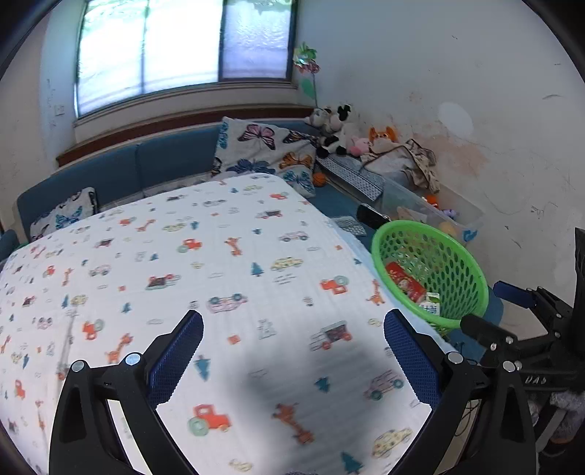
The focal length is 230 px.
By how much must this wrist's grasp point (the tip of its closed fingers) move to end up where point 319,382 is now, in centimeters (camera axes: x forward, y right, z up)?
(8.0, 2.9, -10.9)

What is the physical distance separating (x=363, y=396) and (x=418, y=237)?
1.286ft

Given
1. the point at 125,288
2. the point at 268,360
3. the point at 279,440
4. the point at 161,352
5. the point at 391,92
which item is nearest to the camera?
the point at 161,352

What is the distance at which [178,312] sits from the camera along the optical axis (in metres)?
0.264

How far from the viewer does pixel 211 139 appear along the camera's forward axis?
1.098 metres

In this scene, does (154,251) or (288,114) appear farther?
(288,114)

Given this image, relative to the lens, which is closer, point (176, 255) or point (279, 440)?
point (279, 440)

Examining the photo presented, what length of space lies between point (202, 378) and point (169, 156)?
121.3 centimetres

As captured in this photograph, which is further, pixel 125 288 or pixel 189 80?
pixel 189 80

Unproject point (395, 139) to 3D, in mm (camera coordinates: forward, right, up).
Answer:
(1042, 572, 603)

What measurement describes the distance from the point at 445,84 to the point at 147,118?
2034 millimetres

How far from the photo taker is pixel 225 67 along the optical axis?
1.432 metres

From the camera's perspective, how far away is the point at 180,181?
3.750 feet

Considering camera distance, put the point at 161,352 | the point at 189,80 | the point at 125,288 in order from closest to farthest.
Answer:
the point at 161,352
the point at 125,288
the point at 189,80

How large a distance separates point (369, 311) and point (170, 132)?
139.3 cm

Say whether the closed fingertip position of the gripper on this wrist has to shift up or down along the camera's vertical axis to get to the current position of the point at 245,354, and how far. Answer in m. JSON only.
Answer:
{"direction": "down", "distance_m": 0.085}

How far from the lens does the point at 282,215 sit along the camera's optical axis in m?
0.461

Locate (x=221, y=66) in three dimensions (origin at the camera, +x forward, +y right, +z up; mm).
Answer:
(1411, -614, 1590)

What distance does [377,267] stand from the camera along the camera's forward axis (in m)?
0.346

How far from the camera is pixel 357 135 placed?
1195 millimetres

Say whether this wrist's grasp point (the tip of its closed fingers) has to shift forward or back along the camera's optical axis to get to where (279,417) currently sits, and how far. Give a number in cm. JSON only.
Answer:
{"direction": "forward", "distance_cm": 4.7}

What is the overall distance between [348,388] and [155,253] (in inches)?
14.30

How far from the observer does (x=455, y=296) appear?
0.415 meters

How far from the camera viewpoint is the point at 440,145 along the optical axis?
82.0 centimetres

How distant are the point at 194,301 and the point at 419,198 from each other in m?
0.779

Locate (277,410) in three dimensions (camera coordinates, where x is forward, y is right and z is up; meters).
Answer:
(0.184, -0.014, -0.162)

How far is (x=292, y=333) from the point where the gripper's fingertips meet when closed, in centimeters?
14.3
